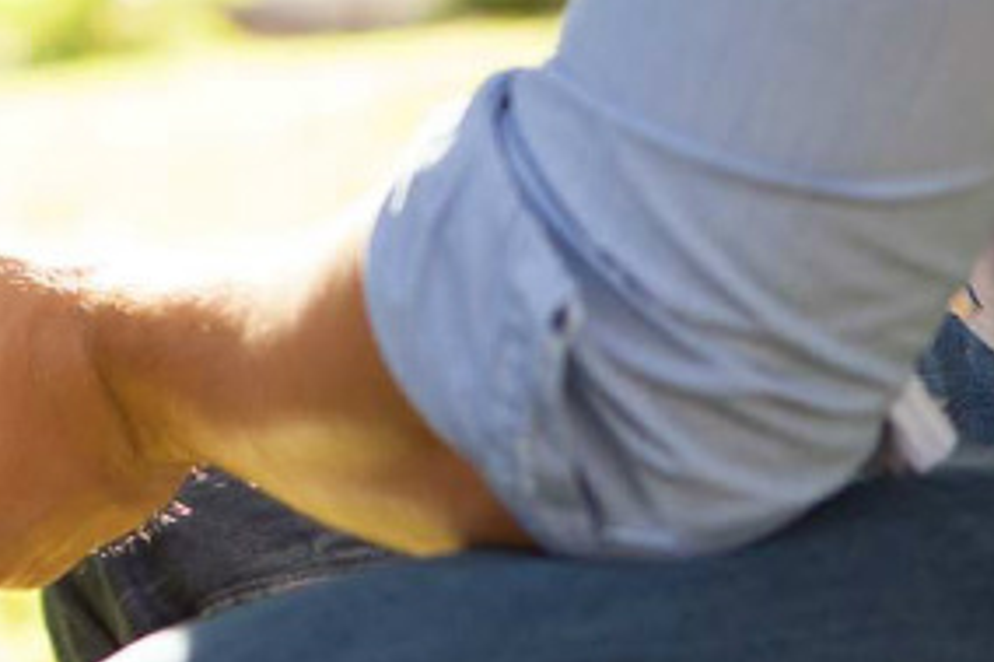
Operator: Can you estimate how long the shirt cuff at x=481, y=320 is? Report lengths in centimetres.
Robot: 12.2
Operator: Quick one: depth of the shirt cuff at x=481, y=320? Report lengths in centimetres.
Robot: 118.5
